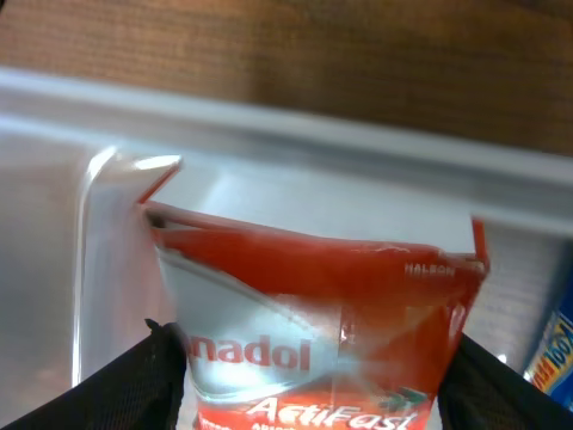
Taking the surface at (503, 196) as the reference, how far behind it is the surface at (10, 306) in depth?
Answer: 57 millimeters.
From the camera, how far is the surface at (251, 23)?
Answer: 129 millimeters.
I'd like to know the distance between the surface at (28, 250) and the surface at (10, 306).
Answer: 30 millimeters.
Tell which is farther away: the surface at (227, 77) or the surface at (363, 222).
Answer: The surface at (227, 77).
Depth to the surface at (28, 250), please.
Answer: 169 millimeters.
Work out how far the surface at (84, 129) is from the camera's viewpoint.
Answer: 151 millimeters.
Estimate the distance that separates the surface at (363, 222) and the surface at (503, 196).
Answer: 68 millimeters.
